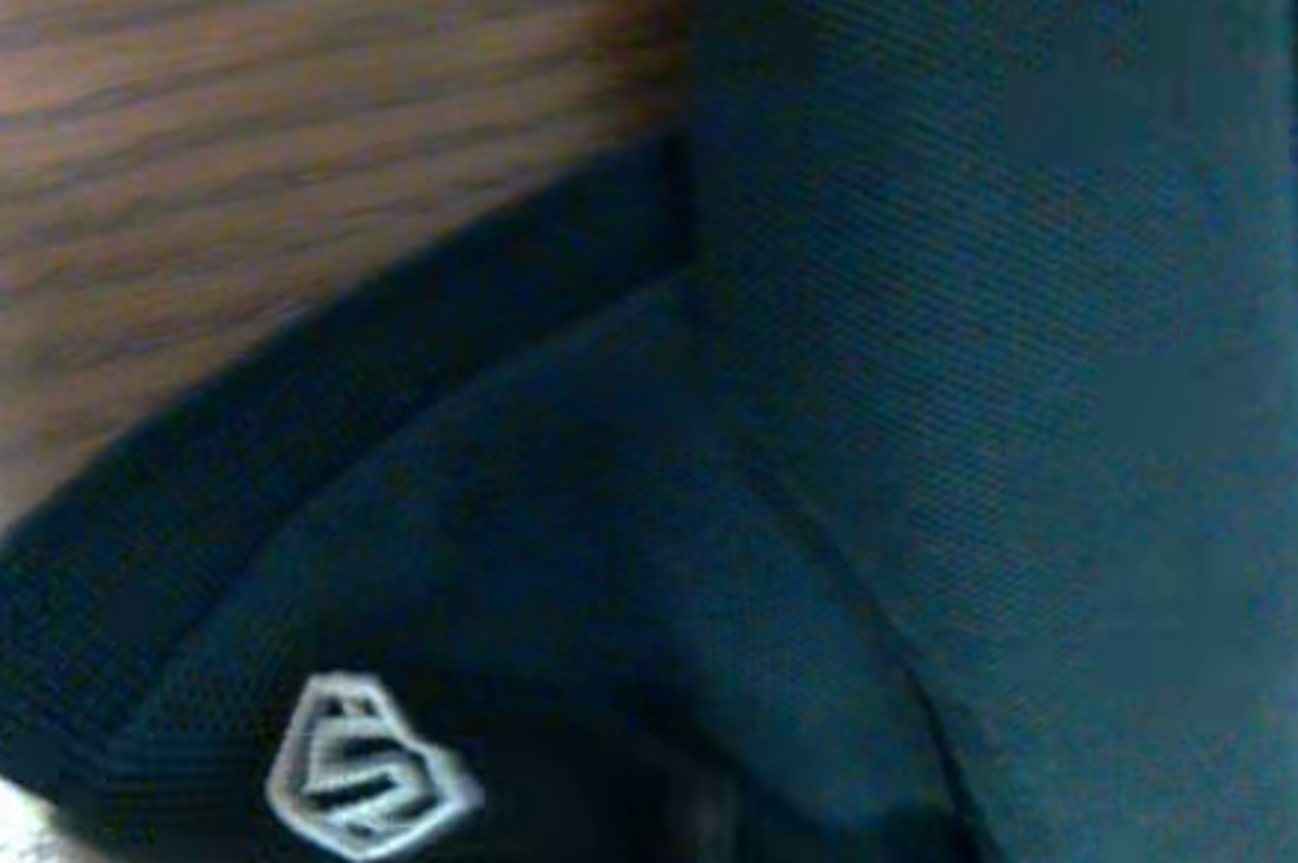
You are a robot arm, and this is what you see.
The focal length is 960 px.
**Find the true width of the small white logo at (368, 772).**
1.9cm

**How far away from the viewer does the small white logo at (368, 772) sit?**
9.6cm

